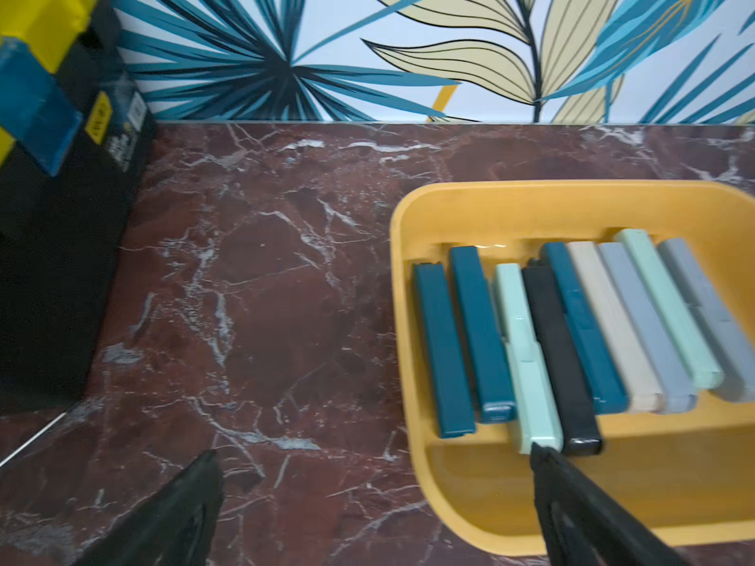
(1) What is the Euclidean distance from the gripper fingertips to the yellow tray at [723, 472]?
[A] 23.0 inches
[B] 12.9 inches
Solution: [B] 12.9 inches
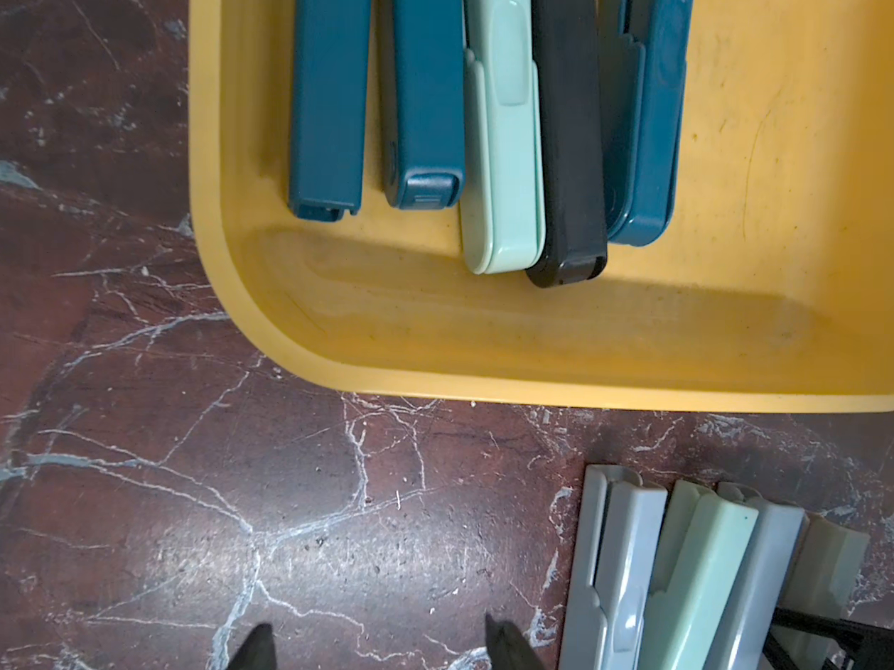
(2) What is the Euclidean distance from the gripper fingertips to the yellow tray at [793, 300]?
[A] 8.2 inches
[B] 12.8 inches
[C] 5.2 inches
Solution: [B] 12.8 inches
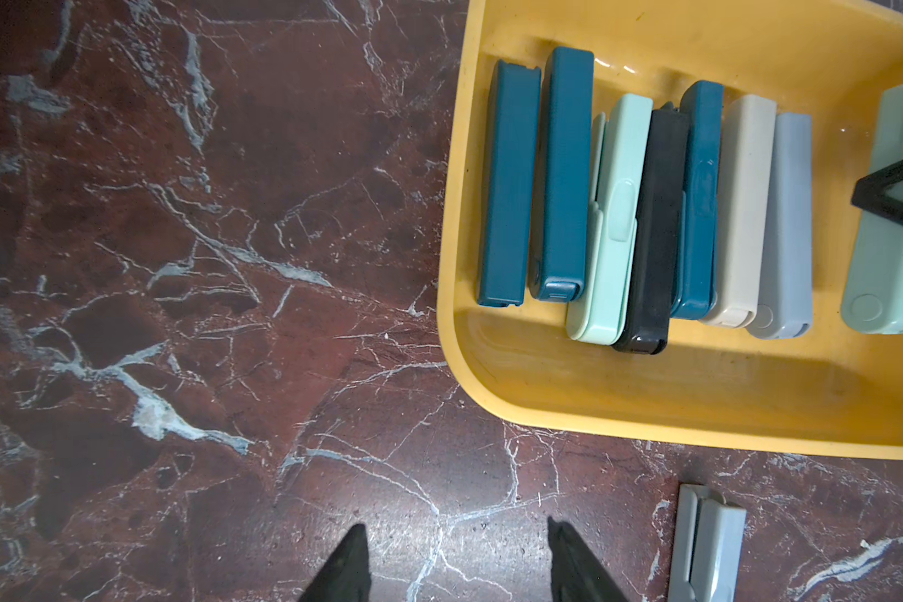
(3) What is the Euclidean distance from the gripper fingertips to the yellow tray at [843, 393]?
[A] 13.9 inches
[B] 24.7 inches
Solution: [A] 13.9 inches
